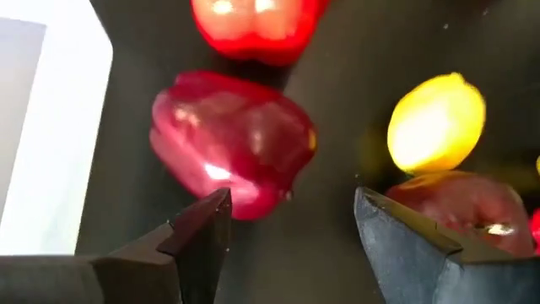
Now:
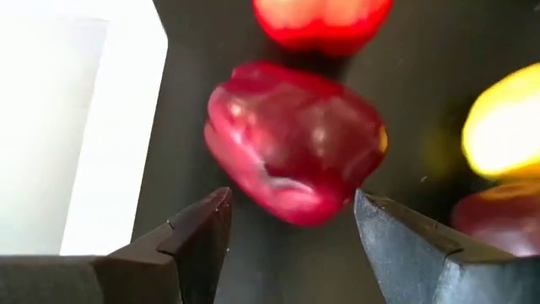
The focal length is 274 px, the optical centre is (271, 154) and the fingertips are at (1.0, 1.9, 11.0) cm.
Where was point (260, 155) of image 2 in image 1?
[202, 155]
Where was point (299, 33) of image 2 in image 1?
[237, 45]
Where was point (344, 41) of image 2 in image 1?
[277, 54]
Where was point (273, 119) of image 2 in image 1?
[214, 122]
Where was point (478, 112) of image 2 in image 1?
[398, 116]
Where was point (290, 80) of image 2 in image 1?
[229, 87]
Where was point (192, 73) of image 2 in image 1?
[138, 80]
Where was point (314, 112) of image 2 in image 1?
[251, 116]
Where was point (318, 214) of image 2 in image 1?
[259, 207]
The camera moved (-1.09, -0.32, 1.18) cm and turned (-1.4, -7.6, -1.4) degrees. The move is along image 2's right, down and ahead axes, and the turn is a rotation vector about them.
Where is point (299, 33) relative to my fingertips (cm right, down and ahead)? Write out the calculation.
In image 1: (237, 45)
Lens distortion: small
Without the rotation = (237, 45) rotated by (1.4, 7.6, 1.4) degrees = (276, 38)
Disparity in x = 276 - 299 = -23 px
Pixels from centre = 276 - 271 = 5 px
Depth = (focal length · move right - pixels from centre · move ahead) / disparity = (274 · (-1.09) - 5 · 1.18) / (-23) = (-298.66 - 5.9) / (-23) = -304.56 / (-23) = 13.2 cm
Right of the camera = (x - centre x) · depth / focal length = (299 - 271) · 13.2 / 274 = 1.3 cm
Down from the camera = (y - centre y) · depth / focal length = (33 - 154) · 13.2 / 274 = -5.8 cm
Offset = (right, down, depth) - fingertips = (1.3, -5.8, 13.2) - (1.0, 1.9, 11.0) = (0.3, -7.7, 2.2) cm
Between the fingers? no
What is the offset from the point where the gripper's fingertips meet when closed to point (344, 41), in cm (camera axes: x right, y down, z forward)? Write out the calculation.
In image 1: (277, 54)
Lens distortion: small
Without the rotation = (277, 54) rotated by (1.4, 7.6, 1.4) degrees = (317, 46)
Disparity in x = 317 - 344 = -27 px
Pixels from centre = 317 - 271 = 46 px
Depth = (focal length · move right - pixels from centre · move ahead) / disparity = (274 · (-1.09) - 46 · 1.18) / (-27) = (-298.66 - 54.28) / (-27) = -352.94 / (-27) = 13.1 cm
Right of the camera = (x - centre x) · depth / focal length = (344 - 271) · 13.1 / 274 = 3.5 cm
Down from the camera = (y - centre y) · depth / focal length = (41 - 154) · 13.1 / 274 = -5.4 cm
Offset = (right, down, depth) - fingertips = (3.5, -5.4, 13.1) - (1.0, 1.9, 11.0) = (2.5, -7.3, 2.1) cm
Between the fingers? no
